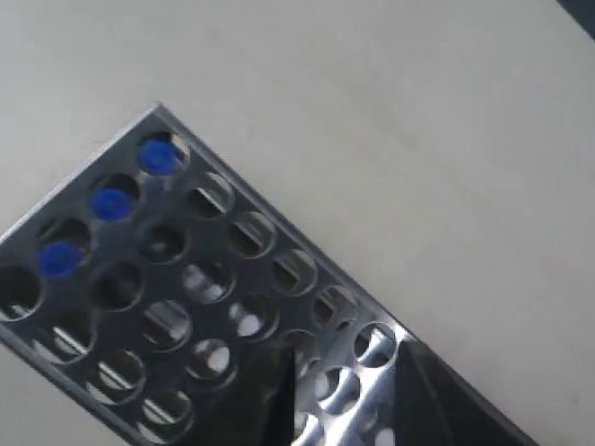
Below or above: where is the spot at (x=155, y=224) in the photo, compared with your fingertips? In the photo, the spot at (x=155, y=224) is above the fingertips.
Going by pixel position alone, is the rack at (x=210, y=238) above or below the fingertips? The rack at (x=210, y=238) appears above the fingertips in the shot.
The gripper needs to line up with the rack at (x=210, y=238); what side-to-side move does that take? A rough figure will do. 0.06 m left or so.
